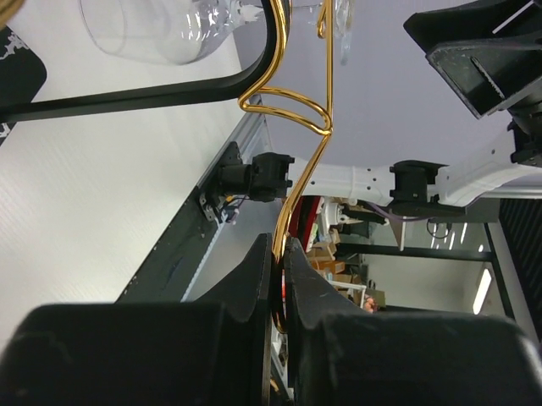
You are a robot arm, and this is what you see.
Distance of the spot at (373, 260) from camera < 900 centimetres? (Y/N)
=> Y
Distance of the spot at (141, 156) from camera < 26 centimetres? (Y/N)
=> N
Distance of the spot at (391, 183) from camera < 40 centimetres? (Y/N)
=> N
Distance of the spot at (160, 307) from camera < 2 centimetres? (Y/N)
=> N
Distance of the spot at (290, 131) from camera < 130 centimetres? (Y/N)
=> Y
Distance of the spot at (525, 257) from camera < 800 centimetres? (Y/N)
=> Y
